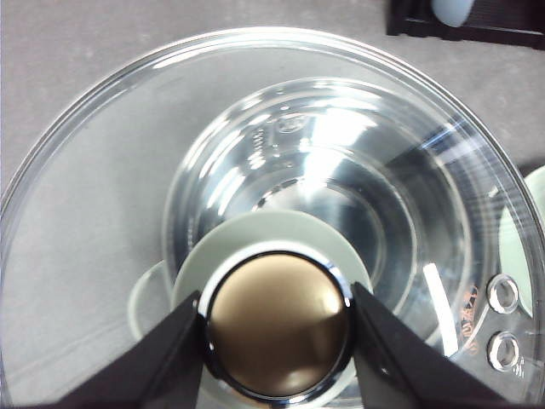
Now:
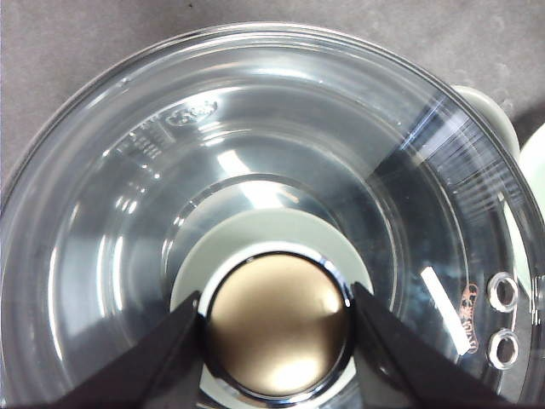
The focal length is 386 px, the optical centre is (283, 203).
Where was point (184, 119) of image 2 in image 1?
[286, 128]
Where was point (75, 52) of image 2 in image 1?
[201, 89]
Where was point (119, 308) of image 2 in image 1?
hidden
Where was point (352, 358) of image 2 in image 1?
moved
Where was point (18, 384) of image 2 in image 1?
[176, 261]
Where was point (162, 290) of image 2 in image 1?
hidden
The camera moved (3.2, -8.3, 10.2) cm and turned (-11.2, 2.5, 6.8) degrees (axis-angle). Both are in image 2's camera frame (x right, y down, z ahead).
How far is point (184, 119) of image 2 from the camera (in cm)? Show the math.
In image 1: (286, 128)
Lens distortion: small
Corrected for the turn = (286, 128) rotated by (11.2, -2.5, -6.8) degrees = (255, 47)
Disparity in y = 47 - 119 = -72 px
Pixels from centre = 47 - 203 = -156 px
Depth = (focal length * move down - pixels from centre * move ahead) / disparity = (386 * (-8.3) - (-156) * 10.2) / (-72) = (-3203.8 - (-1591.2)) / (-72) = -1612.6 / (-72) = 22.4 cm
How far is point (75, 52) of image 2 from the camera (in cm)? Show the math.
In image 1: (201, 89)
Lens distortion: small
Corrected for the turn = (201, 89) rotated by (11.2, -2.5, -6.8) degrees = (157, 12)
Disparity in x = 157 - 75 = 82 px
Pixels from centre = 157 - 283 = -126 px
Depth = (focal length * move right - pixels from centre * move ahead) / disparity = (386 * 3.2 - (-126) * 10.2) / 82 = (1235.2 - (-1285.2)) / 82 = 2520.4 / 82 = 30.7 cm
